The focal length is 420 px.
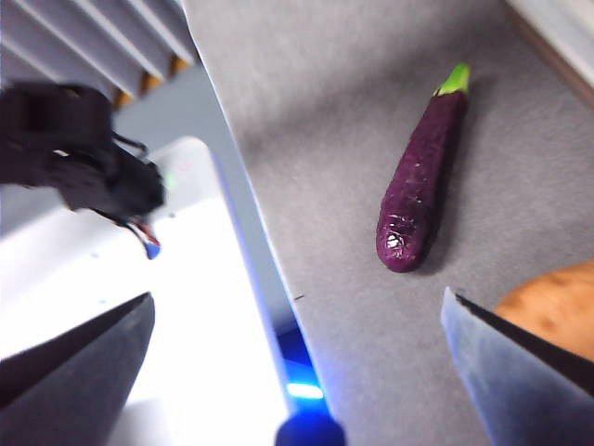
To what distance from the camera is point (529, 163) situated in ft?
1.028

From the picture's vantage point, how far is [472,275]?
0.994ft

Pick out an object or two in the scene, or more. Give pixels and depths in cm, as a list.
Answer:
- eggplant (419, 181): 30.3 cm

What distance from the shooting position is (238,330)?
0.355 m

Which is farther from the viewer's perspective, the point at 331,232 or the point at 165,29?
the point at 165,29

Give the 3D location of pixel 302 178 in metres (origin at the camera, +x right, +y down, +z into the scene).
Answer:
(-0.002, -0.039, 0.379)

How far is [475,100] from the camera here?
13.55 inches

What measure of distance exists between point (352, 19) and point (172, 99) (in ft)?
4.330

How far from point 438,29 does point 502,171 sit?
0.150m

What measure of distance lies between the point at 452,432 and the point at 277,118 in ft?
0.988

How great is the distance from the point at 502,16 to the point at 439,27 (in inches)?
2.03

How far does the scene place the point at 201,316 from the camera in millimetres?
370

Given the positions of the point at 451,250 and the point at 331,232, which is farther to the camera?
the point at 331,232

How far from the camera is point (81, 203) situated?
36.1 cm

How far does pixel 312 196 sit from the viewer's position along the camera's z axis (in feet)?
1.212

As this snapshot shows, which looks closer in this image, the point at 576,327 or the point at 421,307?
the point at 576,327

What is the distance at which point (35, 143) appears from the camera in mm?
295

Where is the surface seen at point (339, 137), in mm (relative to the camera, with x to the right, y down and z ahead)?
(32, -76, 379)
